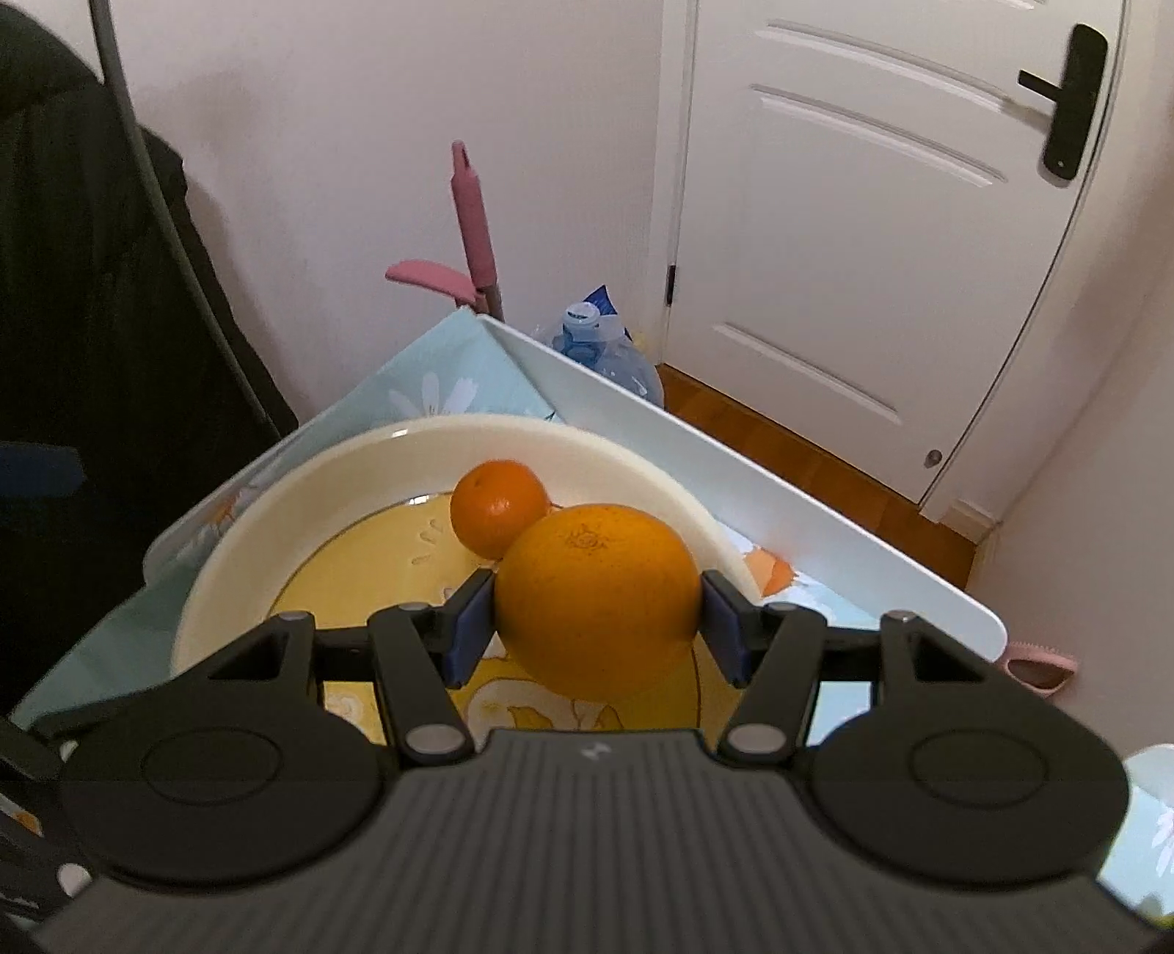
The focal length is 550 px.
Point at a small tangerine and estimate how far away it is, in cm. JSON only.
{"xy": [499, 506], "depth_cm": 19.0}
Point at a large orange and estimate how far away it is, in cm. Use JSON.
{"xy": [596, 596], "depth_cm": 11.8}
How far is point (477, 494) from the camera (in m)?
0.192
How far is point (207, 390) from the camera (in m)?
0.425
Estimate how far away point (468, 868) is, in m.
0.037
